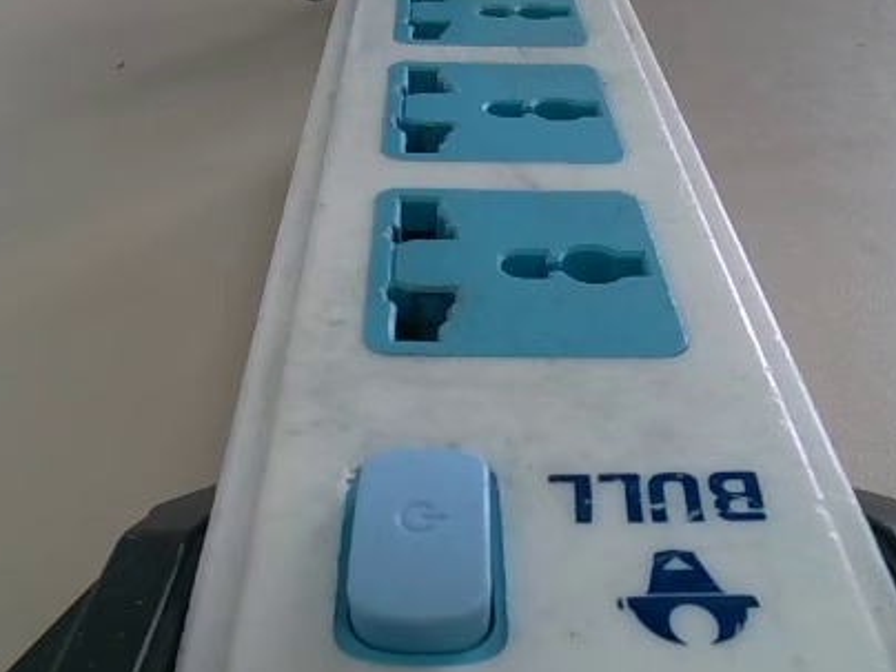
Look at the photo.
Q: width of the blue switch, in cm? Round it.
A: approximately 1 centimeter
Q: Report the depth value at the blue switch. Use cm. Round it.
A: approximately 6 centimeters
